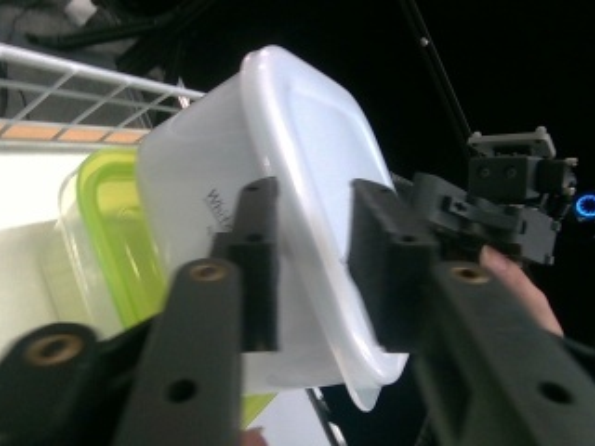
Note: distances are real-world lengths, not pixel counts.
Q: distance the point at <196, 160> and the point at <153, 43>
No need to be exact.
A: ~1.5 meters
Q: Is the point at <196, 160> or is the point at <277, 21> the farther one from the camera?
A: The point at <277, 21>, it's more distant.
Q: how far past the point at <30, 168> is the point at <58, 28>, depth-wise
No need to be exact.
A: The gap is 1.1 meters.
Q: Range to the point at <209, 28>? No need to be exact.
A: The depth is 1.4 meters.
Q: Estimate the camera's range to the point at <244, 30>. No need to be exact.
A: The camera is 1.4 meters from the point at <244, 30>.
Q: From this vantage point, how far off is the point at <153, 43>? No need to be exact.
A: Somewhere near 1.4 meters.
